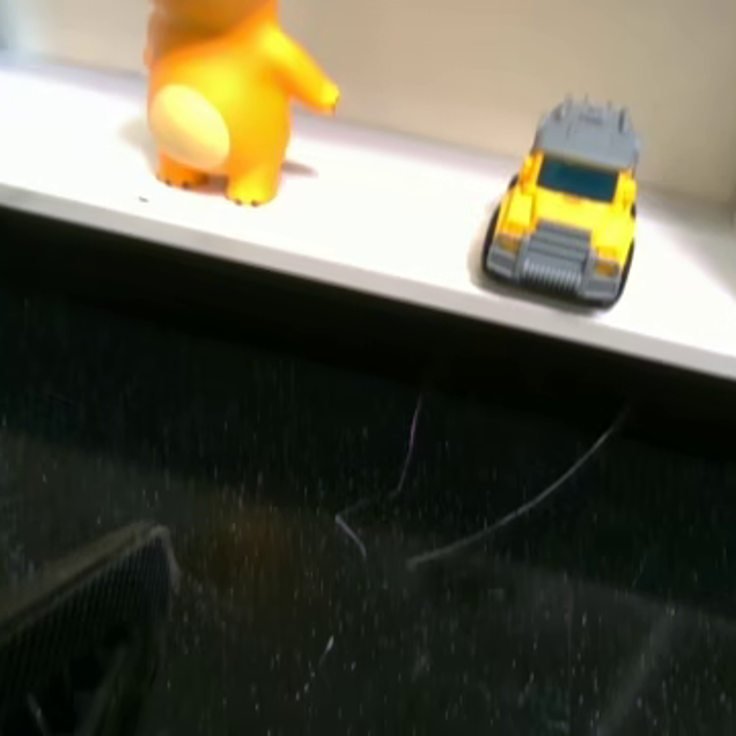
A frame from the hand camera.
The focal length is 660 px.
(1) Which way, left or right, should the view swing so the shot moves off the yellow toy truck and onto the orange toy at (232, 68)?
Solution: left
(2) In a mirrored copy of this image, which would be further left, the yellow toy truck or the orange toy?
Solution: the yellow toy truck
